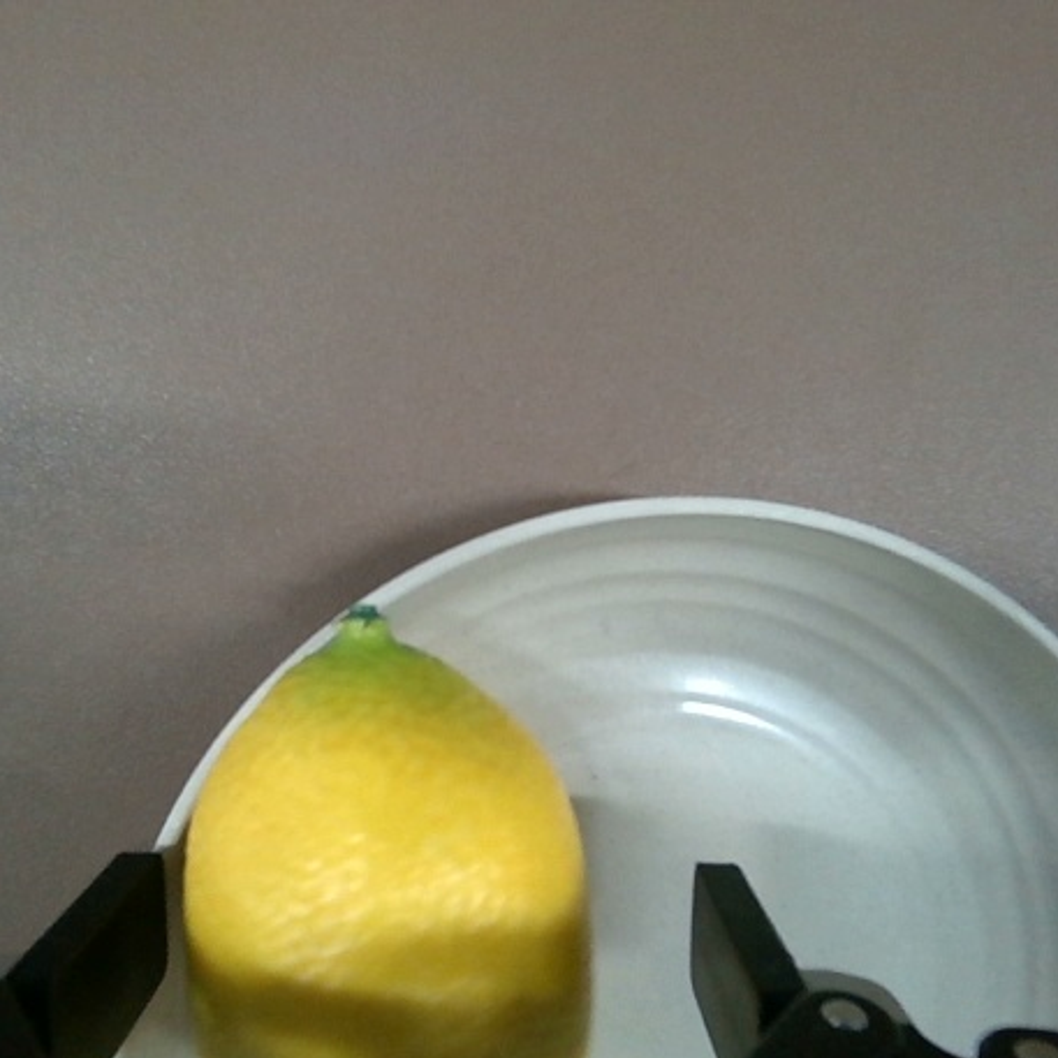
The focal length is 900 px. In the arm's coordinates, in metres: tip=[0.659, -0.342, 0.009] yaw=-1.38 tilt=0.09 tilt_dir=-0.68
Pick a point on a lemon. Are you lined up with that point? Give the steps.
Lemon: pixel (390, 890)
Spot straight below the gripper: (430, 904)
Error right in the image: about -0.005 m
Error up in the image: about 0.023 m
Image right, in the arm's axes = (cos(yaw), sin(yaw)) = (cos(-1.38), sin(-1.38)) = (0.190, -0.982)
Image up, in the arm's axes = (-sin(yaw), cos(yaw)) = (0.982, 0.190)
Move = error right * image right + error up * image up = -0.005 * (0.190, -0.982) + 0.023 * (0.982, 0.190) = (0.022, 0.009) m
New position = tip + move = (0.659, -0.342) + (0.022, 0.009) = (0.681, -0.333) m
Length of the move = sqrt(0.022^2 + 0.009^2) = 0.024 m
Lined up (within 0.02 m)? 0.024 >= 0.02, so no
